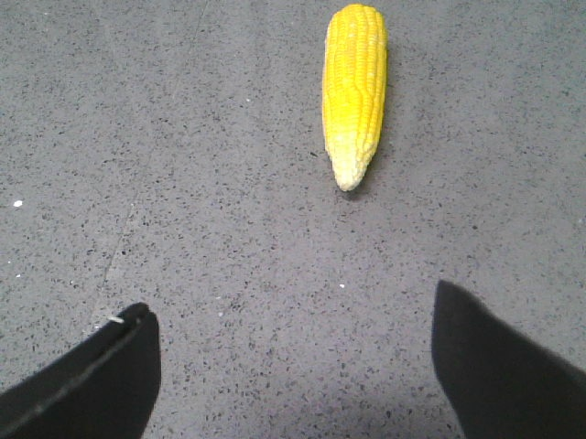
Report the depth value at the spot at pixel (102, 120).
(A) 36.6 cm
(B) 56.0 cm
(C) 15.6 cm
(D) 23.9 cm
A
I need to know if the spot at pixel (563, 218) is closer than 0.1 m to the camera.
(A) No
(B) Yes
A
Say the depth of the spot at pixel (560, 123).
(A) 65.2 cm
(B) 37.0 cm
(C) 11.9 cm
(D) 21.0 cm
B
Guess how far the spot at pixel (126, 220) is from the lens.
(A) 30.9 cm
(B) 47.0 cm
A
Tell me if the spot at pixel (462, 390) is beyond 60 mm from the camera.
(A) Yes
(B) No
A
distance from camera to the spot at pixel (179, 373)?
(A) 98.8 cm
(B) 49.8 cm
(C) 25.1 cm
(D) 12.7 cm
C
